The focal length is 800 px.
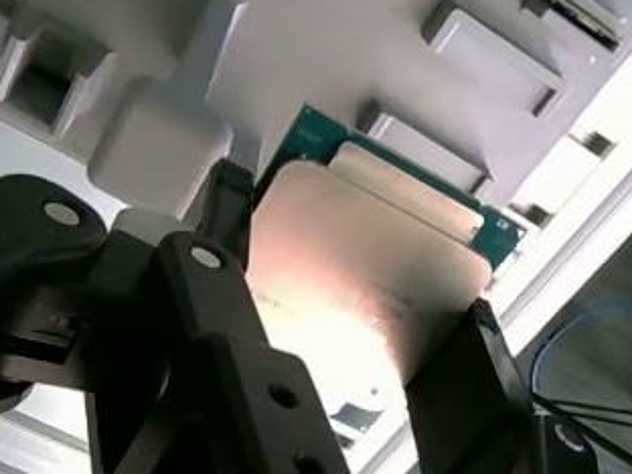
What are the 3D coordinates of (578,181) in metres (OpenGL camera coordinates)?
(0.116, 0.024, -0.367)

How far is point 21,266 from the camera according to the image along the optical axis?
9.4 cm

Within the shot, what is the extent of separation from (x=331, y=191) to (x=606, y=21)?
0.672 ft

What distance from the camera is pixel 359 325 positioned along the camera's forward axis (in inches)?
5.81

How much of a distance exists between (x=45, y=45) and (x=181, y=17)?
54 millimetres

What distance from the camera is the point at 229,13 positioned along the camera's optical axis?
0.303m

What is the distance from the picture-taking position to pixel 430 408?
144mm

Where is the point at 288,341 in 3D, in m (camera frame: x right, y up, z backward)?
(-0.005, -0.019, -0.145)

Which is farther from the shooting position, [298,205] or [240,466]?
[298,205]

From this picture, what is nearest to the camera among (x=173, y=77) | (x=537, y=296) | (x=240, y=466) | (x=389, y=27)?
(x=240, y=466)

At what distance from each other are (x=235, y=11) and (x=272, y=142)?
0.058 meters

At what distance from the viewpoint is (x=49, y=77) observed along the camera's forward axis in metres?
0.321

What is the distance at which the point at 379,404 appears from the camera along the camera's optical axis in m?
0.154

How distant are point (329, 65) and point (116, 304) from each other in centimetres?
24.4

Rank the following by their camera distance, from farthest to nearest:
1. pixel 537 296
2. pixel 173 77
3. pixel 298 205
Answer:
1. pixel 537 296
2. pixel 173 77
3. pixel 298 205

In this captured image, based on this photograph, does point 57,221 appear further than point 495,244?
No

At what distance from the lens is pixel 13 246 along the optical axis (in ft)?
0.314

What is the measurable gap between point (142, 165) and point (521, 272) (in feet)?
0.776

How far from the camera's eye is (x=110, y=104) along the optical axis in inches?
13.28

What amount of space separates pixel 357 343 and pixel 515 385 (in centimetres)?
3.1

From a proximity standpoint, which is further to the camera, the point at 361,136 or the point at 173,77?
the point at 173,77

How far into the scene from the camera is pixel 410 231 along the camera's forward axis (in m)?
0.145

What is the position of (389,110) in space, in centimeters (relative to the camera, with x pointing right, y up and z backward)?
(3.0, 5.2, -34.1)
